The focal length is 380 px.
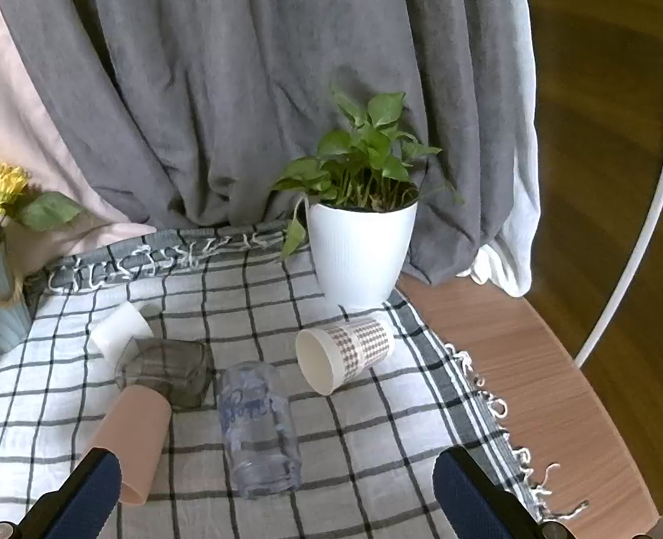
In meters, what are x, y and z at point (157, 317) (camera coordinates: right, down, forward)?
(-0.242, 0.062, 0.493)

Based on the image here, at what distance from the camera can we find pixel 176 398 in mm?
357

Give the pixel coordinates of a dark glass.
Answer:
(167, 370)

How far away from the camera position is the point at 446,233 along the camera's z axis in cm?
54.9

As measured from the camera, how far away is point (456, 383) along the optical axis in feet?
1.365

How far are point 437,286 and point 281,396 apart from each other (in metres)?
0.331

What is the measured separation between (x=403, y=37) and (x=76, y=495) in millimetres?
519

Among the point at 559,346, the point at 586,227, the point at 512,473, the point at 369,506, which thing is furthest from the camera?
the point at 559,346

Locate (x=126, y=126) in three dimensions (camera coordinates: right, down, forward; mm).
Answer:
(-263, -206, 439)

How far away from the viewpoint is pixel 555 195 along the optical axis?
47.3cm

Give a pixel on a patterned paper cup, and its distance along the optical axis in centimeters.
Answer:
[346,351], 38.2 centimeters

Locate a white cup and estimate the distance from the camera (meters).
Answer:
(122, 330), 0.399 meters

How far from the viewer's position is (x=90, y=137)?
442 mm

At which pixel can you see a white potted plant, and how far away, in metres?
[358, 249], 0.453 metres

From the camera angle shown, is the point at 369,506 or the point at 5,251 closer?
the point at 369,506

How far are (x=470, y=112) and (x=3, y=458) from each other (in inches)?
27.49

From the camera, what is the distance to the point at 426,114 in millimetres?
485

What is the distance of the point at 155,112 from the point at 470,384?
0.530 meters

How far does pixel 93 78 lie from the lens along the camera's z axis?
1.228ft

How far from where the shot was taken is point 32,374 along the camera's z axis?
0.396m

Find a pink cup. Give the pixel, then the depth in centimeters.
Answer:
[137,432], 29.1 centimeters

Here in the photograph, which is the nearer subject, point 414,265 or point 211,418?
point 211,418
